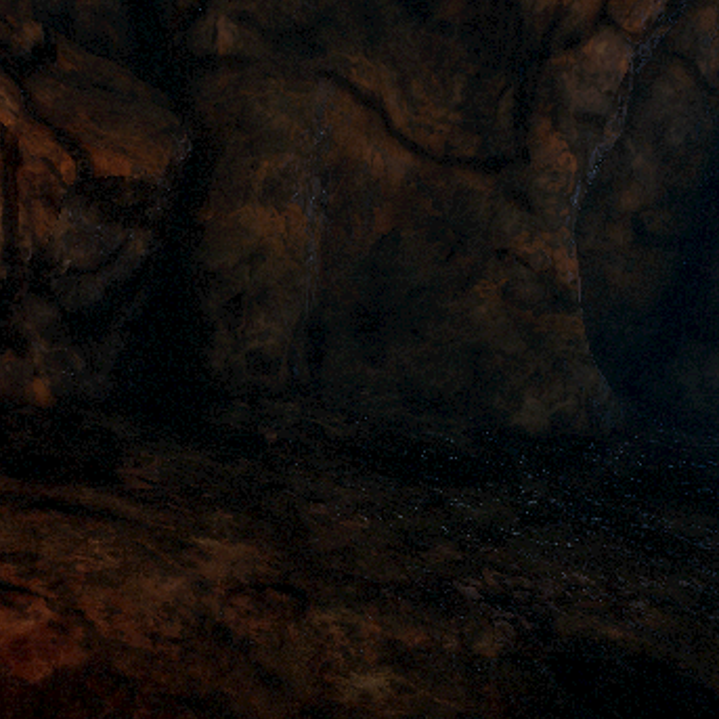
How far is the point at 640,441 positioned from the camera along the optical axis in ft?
14.5

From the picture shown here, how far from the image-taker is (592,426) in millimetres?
4176

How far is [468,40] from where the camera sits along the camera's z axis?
449 centimetres

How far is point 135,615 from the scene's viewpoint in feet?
4.50

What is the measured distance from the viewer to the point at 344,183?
4.14 m

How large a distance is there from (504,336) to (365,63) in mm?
1781

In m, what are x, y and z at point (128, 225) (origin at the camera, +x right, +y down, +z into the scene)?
(-0.98, -0.55, 2.83)

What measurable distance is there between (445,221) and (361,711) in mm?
3358

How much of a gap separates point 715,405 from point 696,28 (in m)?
2.63

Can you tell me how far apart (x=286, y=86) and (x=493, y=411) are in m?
2.04

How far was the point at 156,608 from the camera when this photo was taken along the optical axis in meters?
1.43

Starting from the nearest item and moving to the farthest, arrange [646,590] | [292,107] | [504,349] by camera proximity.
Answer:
1. [646,590]
2. [292,107]
3. [504,349]

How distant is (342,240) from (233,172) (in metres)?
0.98

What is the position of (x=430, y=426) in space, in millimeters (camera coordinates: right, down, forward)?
(353, 372, 3573)

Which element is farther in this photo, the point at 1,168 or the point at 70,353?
the point at 70,353

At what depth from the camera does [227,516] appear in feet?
6.17

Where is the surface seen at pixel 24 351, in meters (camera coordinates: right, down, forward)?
(-1.25, -0.03, 2.37)

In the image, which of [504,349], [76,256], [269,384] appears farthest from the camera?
[504,349]

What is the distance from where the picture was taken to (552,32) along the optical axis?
4.19 m

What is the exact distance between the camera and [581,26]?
13.6 feet

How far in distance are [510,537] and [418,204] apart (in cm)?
255

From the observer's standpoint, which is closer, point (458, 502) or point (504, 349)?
point (458, 502)

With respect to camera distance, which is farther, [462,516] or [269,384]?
[269,384]
